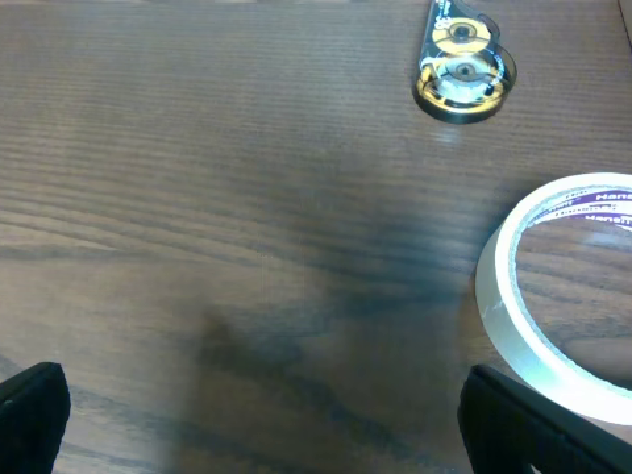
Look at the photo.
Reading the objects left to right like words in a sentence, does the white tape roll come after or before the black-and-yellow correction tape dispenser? after
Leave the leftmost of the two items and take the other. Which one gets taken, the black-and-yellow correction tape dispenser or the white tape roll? the white tape roll
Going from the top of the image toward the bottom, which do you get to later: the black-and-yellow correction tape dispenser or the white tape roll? the white tape roll
